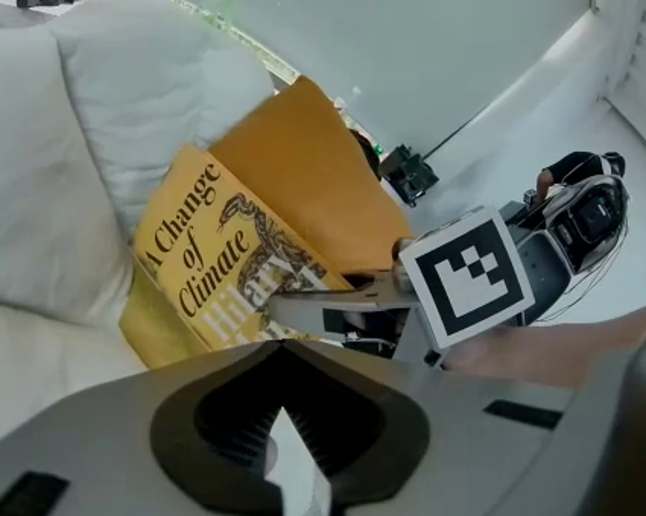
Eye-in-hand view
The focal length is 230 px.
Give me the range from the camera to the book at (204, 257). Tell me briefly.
Looking through the camera, the book at (204, 257) is about 20.7 cm away.

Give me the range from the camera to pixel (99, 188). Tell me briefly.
Looking through the camera, pixel (99, 188) is about 17.3 cm away.

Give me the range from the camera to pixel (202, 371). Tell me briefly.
Looking through the camera, pixel (202, 371) is about 7.3 cm away.

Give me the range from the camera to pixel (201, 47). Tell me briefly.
Looking through the camera, pixel (201, 47) is about 23.3 cm away.

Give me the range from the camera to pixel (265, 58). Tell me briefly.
Looking through the camera, pixel (265, 58) is about 59.4 cm away.

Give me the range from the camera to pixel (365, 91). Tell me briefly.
Looking through the camera, pixel (365, 91) is about 85.4 cm away.

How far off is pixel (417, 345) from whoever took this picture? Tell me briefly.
The distance from the camera to pixel (417, 345) is 16.3 cm.

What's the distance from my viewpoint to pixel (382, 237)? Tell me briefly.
Pixel (382, 237) is at a depth of 48.6 cm.

